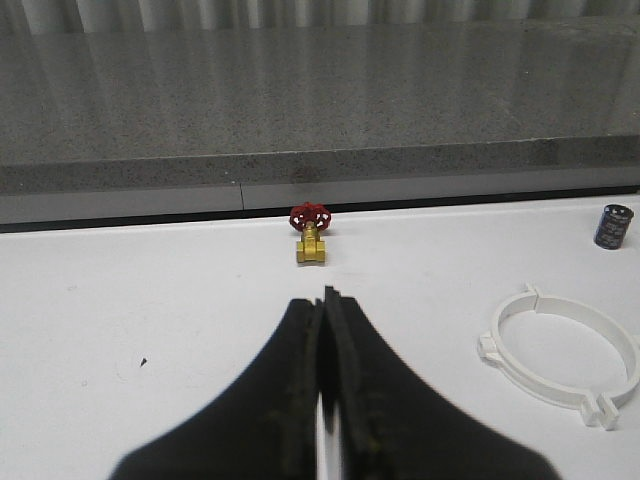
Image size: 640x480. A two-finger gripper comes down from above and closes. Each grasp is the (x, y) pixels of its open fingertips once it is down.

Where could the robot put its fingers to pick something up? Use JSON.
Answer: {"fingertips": [[292, 240], [329, 240]]}

